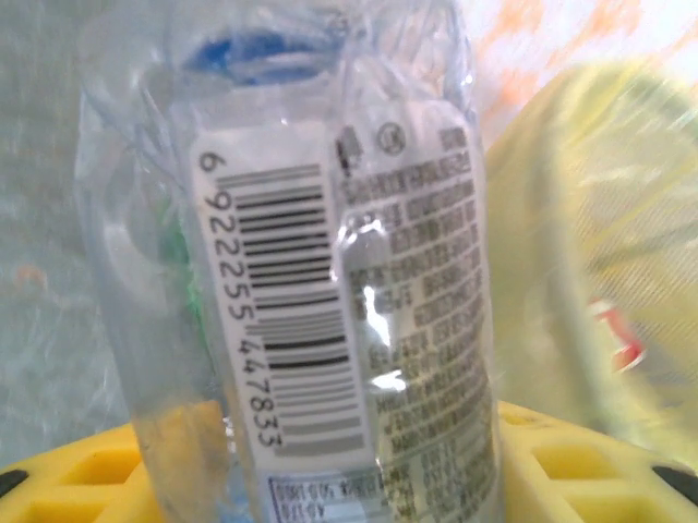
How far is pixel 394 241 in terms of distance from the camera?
6.0 cm

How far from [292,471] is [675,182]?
316 millimetres

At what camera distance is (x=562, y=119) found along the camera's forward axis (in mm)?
158

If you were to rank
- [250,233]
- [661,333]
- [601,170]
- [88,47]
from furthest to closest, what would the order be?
[88,47], [661,333], [601,170], [250,233]

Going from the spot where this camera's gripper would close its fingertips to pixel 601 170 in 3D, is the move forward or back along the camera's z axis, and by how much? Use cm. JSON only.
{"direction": "forward", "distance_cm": 18.3}

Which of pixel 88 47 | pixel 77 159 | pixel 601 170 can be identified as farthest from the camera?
pixel 88 47

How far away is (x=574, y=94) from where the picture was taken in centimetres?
17.1

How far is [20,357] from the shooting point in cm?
28.0

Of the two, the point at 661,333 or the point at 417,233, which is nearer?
the point at 417,233

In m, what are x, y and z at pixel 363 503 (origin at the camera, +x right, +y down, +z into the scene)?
(0.003, 0.034, 0.060)

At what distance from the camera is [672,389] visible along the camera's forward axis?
0.973 ft

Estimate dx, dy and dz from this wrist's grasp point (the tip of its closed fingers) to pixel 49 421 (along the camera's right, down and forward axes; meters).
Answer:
(-0.193, 0.069, 0.184)

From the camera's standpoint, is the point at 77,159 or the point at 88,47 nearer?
the point at 77,159

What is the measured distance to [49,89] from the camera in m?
0.348

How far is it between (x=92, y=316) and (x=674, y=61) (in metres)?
0.617

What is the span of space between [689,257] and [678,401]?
0.099 m

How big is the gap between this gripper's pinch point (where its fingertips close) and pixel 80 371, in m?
0.276

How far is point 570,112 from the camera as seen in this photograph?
16.6cm

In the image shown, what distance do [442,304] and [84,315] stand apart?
0.317 metres

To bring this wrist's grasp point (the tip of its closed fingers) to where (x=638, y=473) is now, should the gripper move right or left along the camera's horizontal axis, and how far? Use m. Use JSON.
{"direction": "right", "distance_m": 0.041}

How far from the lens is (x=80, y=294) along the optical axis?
0.310 m

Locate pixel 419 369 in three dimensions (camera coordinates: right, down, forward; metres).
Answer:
(0.011, 0.016, 0.063)

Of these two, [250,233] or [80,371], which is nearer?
[250,233]

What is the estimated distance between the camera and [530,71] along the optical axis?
522 mm

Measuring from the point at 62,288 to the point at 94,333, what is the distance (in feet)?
0.131

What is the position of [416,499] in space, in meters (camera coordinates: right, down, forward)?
(0.011, 0.035, 0.062)

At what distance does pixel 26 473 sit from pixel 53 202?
32.0cm
